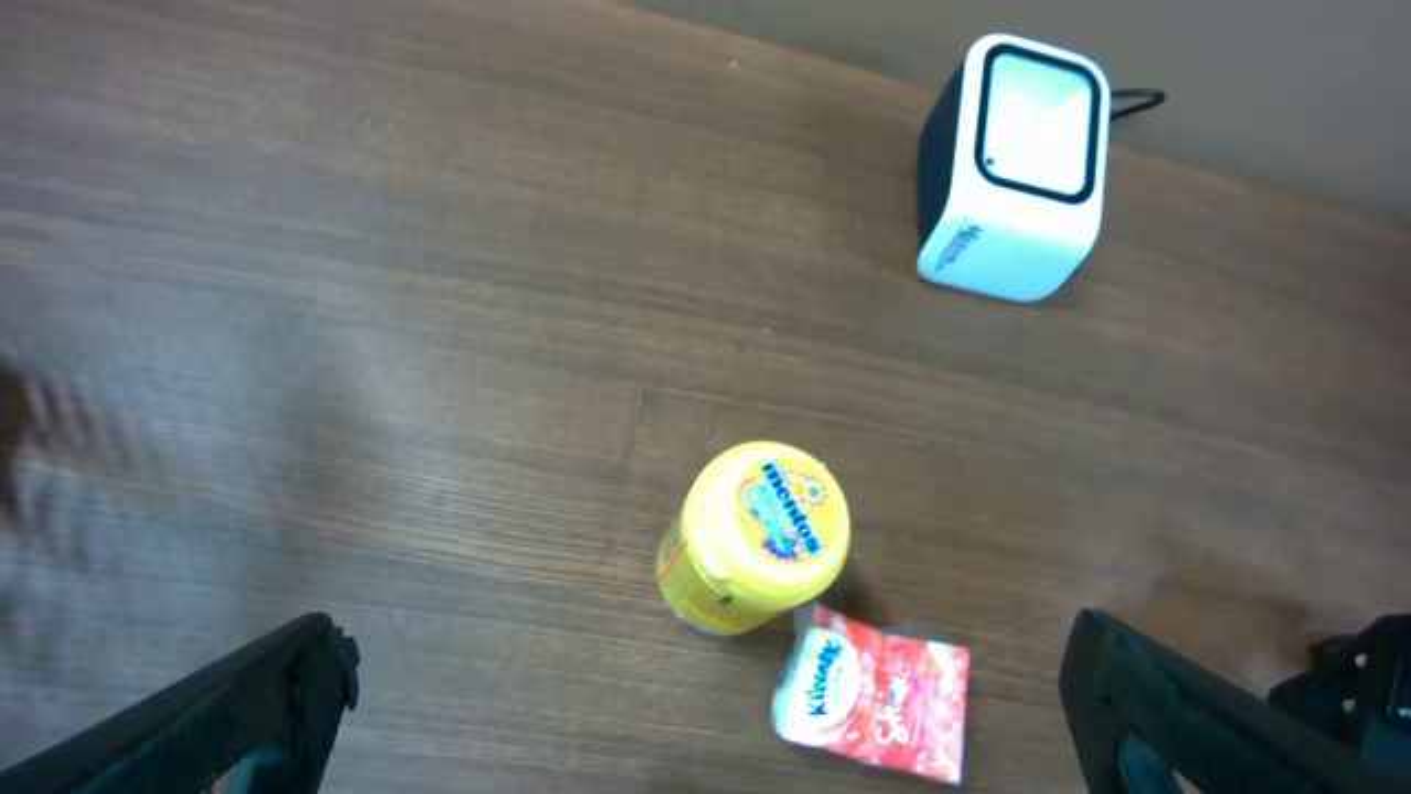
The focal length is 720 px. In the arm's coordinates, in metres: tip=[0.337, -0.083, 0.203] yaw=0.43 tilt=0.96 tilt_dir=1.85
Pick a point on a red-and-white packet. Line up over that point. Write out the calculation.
Red-and-white packet: pixel (869, 695)
Going straight down, the gripper lands at: (588, 731)
Gap right in the image ≈ 0.106 m
Gap up in the image ≈ 0.013 m
Image right, in the arm's axes = (cos(yaw), sin(yaw)) = (cos(0.43), sin(0.43)) = (0.909, 0.417)
Image up, in the arm's axes = (-sin(yaw), cos(yaw)) = (-0.417, 0.909)
Move = gap right × image right + gap up × image up = 0.106 × (0.909, 0.417) + 0.013 × (-0.417, 0.909) = (0.091, 0.056) m
Target = tip + move = (0.337, -0.083) + (0.091, 0.056) = (0.428, -0.027) m
Length of the move = √(0.091² + 0.056²) = 0.107 m
Lined up before the move (within 0.02 m)? 0.107 ≥ 0.02, so no
